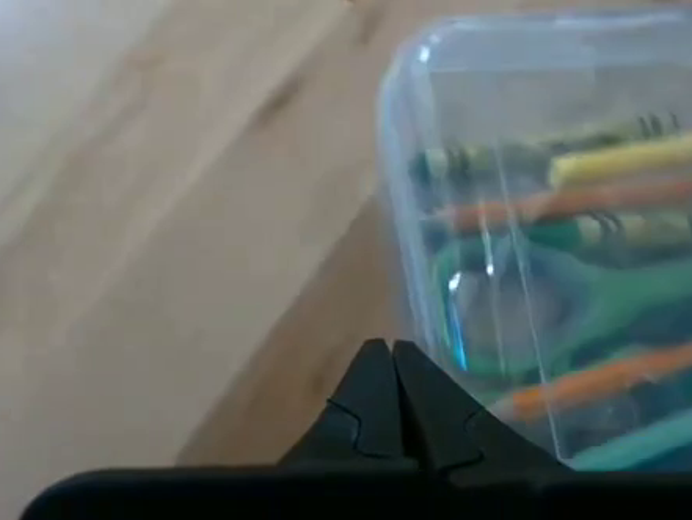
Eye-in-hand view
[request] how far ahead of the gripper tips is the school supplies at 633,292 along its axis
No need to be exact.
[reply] Roughly 57 millimetres.
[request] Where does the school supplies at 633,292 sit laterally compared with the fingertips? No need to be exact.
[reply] Right 81 millimetres.
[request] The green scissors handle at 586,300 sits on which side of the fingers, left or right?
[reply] Right.
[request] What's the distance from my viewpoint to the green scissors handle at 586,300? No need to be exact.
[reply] Roughly 159 millimetres.
